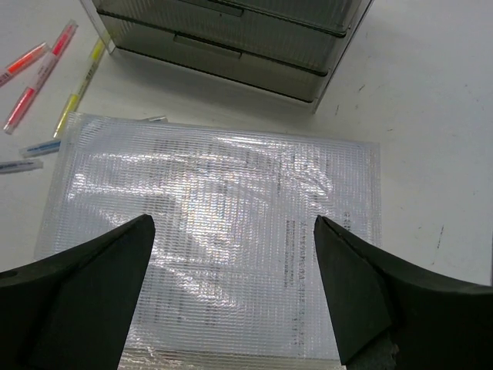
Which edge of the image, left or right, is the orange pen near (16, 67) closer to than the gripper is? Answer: Left.
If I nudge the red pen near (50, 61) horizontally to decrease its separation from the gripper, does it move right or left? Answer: Right.
